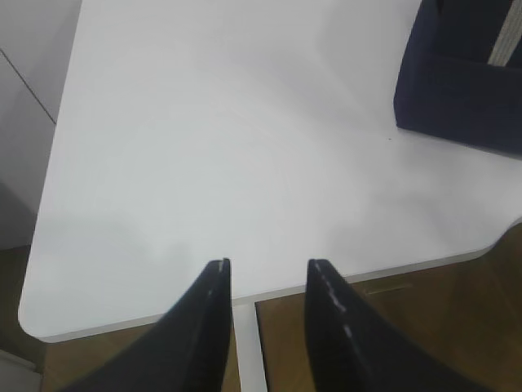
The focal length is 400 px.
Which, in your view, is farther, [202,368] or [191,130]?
[191,130]

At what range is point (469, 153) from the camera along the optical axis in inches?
18.08

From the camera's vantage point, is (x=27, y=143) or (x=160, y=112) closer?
(x=160, y=112)

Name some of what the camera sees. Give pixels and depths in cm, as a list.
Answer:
- bench (205, 147): 49.5 cm

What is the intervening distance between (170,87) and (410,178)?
1.128ft

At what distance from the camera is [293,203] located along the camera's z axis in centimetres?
43.7

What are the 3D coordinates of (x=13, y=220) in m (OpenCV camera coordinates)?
(-0.721, 0.109, 1.178)

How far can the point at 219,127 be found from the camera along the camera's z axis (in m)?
0.514

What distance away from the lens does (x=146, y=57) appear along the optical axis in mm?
612

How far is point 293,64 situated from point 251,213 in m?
0.256

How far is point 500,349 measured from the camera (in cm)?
102.0

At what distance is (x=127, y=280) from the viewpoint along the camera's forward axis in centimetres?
39.7

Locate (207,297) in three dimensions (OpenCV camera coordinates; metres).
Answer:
(-0.012, 0.026, 0.092)

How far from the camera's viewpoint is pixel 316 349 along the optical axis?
101mm

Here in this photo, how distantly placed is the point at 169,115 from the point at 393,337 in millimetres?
493

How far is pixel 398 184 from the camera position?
44.2 cm

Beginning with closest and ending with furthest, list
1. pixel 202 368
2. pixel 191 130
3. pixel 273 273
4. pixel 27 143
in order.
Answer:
pixel 202 368 < pixel 273 273 < pixel 191 130 < pixel 27 143

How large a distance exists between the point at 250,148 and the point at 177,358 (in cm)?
42.5
